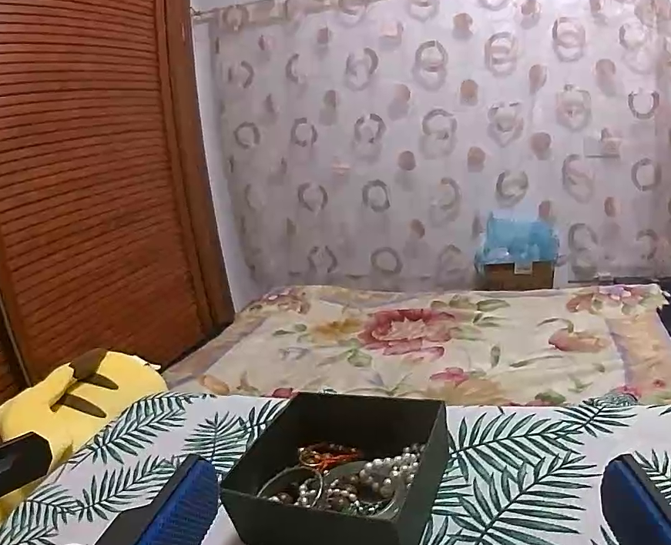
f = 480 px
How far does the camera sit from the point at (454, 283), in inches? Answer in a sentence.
The point at (454, 283) has a depth from the camera of 87.6 inches.
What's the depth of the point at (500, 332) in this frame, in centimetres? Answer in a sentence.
The point at (500, 332) is at a depth of 120.2 centimetres.
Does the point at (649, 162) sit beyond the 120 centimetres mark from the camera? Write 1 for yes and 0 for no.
1
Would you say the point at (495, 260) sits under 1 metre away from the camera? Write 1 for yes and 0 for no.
0
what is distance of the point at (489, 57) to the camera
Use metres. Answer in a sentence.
The range from the camera to the point at (489, 57) is 1.895 metres.
